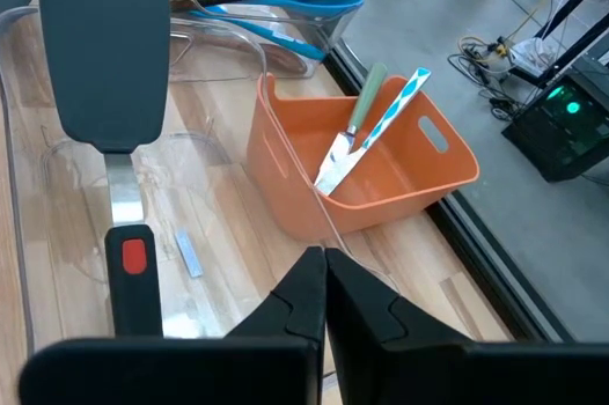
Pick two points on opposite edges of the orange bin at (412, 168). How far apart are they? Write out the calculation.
Actual span ~ 21.2 cm
Edge pixels: (248, 153), (476, 179)
Span in the image = sqrt((476 - 248)**2 + (179 - 153)**2) = 229 px
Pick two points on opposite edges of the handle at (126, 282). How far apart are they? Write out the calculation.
Actual span ~ 2.6 cm
Edge pixels: (109, 284), (158, 279)
Span in the image = sqrt((158 - 109)**2 + (284 - 279)**2) = 49 px
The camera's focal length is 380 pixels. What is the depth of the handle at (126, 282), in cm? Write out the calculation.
Depth = focal length * actual span / span in the image = 380 * 2.6 / 49 = 20.2 cm
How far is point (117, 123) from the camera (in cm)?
24.0
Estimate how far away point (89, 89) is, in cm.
23.2
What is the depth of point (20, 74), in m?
0.32
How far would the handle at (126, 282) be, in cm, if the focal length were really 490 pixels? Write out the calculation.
Depth = focal length * actual span / span in the image = 490 * 2.6 / 49 = 26.0 cm
